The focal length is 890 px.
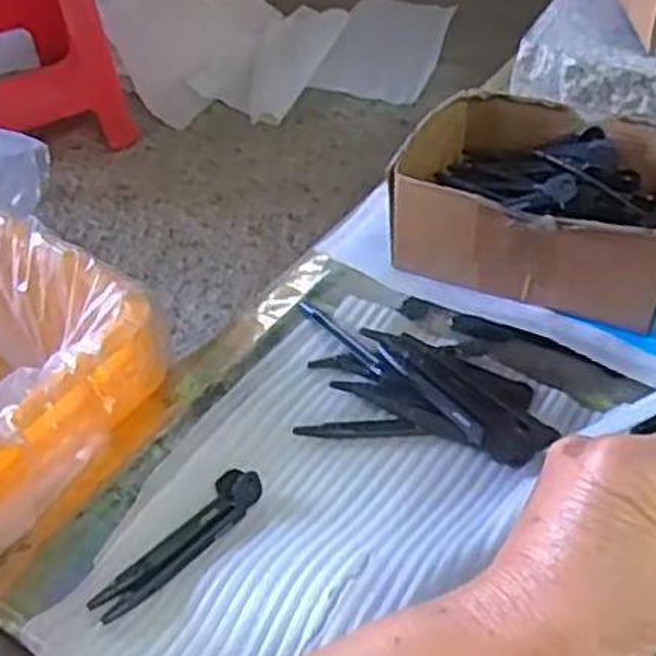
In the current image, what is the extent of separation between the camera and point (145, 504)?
42.5 centimetres

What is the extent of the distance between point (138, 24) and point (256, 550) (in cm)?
138.9

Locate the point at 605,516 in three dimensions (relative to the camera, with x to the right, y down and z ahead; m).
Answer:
(0.083, 0.057, 0.270)

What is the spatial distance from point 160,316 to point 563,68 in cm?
80.4

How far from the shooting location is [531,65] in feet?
1.981

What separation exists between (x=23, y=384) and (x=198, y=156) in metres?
1.110

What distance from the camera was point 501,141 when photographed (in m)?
0.583

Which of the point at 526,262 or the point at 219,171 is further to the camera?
the point at 219,171

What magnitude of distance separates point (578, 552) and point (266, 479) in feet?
0.658

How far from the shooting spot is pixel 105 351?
45.8 cm

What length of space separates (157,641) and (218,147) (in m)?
1.219

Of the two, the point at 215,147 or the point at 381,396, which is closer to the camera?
the point at 381,396

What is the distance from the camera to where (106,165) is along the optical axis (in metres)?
1.480

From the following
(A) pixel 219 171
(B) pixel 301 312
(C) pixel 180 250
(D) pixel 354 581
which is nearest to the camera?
(D) pixel 354 581

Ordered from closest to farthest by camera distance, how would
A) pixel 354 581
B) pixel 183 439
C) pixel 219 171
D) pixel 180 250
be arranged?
pixel 354 581, pixel 183 439, pixel 180 250, pixel 219 171

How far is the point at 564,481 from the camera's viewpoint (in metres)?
0.284

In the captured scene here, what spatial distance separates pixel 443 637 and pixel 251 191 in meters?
1.258

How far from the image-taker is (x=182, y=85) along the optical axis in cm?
161.9

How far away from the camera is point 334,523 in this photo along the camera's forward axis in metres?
0.420

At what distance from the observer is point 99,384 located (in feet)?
1.506

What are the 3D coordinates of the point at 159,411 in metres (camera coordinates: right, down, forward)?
(-0.093, 0.046, 0.482)

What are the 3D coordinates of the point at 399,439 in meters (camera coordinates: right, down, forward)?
(0.037, 0.058, 0.462)

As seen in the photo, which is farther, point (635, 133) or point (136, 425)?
point (635, 133)
